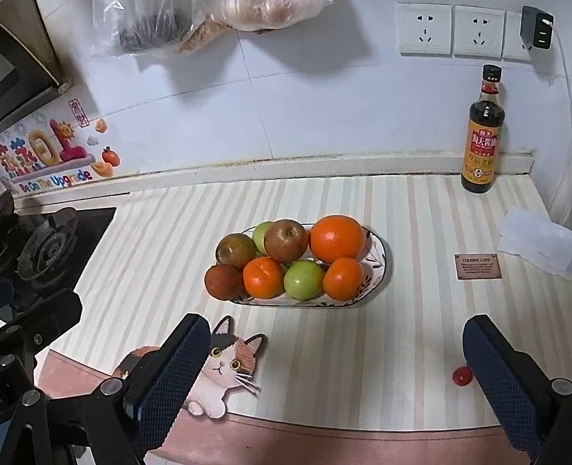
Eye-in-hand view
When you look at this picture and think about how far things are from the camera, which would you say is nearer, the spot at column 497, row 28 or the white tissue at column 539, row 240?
The spot at column 497, row 28, by the look of it.
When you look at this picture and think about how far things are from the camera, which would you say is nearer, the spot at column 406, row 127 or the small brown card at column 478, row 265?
The small brown card at column 478, row 265, by the look of it.
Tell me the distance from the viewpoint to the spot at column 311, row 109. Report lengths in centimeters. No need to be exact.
Around 57 centimeters.
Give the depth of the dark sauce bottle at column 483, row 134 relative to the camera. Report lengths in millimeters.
The dark sauce bottle at column 483, row 134 sits about 448 millimeters away.
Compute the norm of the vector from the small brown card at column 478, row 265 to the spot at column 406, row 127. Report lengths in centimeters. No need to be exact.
Close to 28 centimeters.
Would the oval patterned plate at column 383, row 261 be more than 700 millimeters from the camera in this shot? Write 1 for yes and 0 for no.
0
